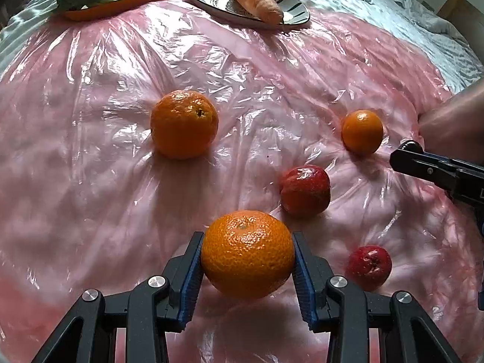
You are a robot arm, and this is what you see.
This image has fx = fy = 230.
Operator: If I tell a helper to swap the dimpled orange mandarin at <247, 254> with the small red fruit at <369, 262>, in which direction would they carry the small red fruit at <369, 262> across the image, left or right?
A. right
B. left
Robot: B
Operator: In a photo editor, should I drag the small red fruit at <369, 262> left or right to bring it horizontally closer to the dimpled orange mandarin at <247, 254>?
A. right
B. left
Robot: B
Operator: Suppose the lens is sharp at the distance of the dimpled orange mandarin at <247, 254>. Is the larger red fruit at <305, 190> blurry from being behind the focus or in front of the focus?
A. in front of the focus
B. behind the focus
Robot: B
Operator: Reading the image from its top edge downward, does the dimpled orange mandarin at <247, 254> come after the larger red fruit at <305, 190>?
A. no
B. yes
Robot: B
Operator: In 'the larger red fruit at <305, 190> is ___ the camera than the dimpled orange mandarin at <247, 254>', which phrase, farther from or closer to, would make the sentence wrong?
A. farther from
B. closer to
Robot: B
